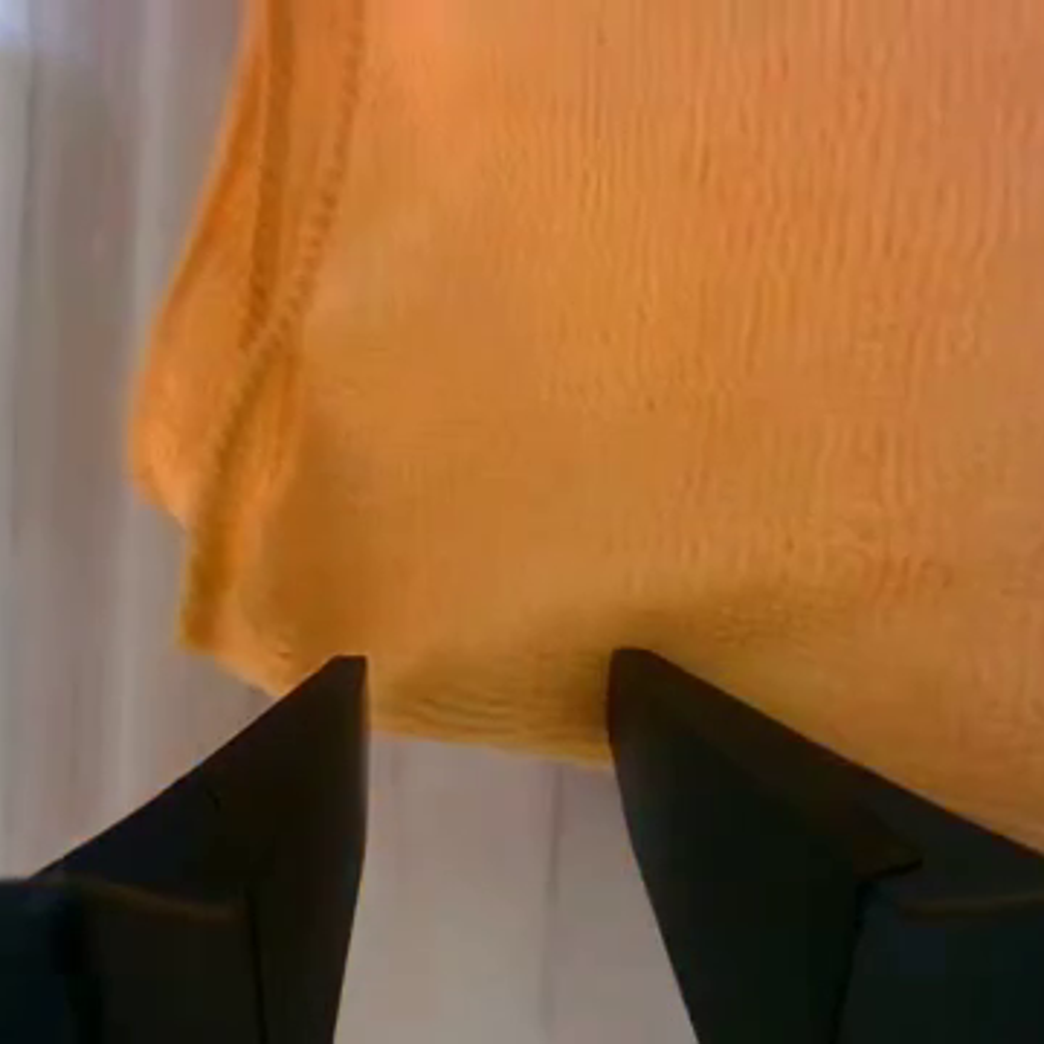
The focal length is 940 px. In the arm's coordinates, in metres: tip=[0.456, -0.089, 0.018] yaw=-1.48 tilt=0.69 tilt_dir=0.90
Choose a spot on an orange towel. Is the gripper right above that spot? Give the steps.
Orange towel: at (842, 314)
Going straight down, the gripper lands at: (573, 684)
Offset right in the image ≈ 0.037 m
Offset up in the image ≈ 0.047 m
Image right, in the arm's axes = (cos(yaw), sin(yaw)) = (cos(-1.48), sin(-1.48)) = (0.091, -0.996)
Image up, in the arm's axes = (-sin(yaw), cos(yaw)) = (0.996, 0.091)
Move = offset right * image right + offset up * image up = 0.037 * (0.091, -0.996) + 0.047 * (0.996, 0.091) = (0.050, -0.033) m
Target = tip + move = (0.456, -0.089) + (0.050, -0.033) = (0.506, -0.122) m
Length of the move = sqrt(0.050^2 + (-0.033)^2) = 0.060 m
Lined up (within 0.02 m)? 0.060 >= 0.02, so no
